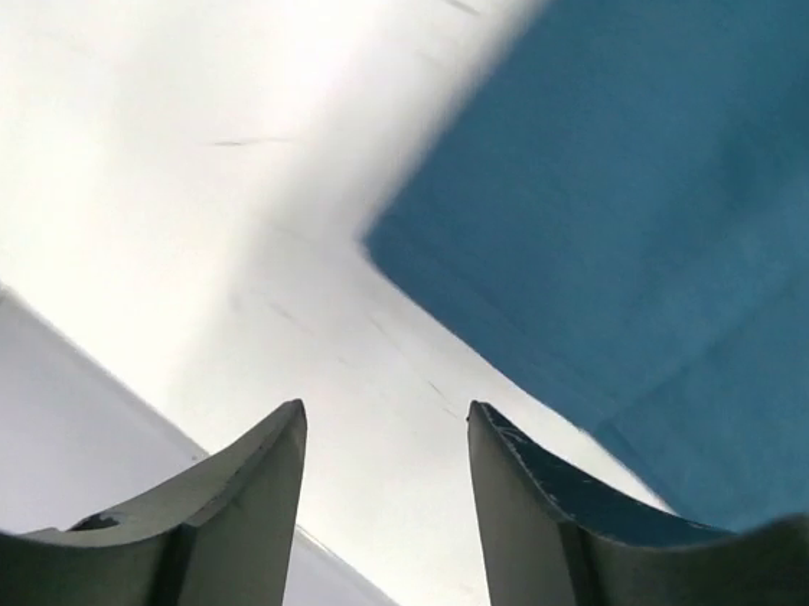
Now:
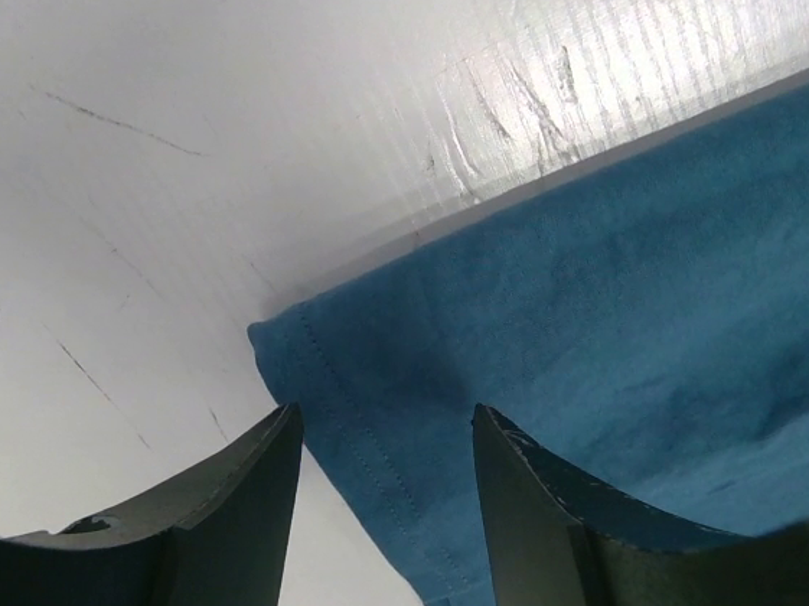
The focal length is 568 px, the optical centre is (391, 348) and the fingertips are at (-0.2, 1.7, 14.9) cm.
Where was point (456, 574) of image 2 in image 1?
[598, 396]
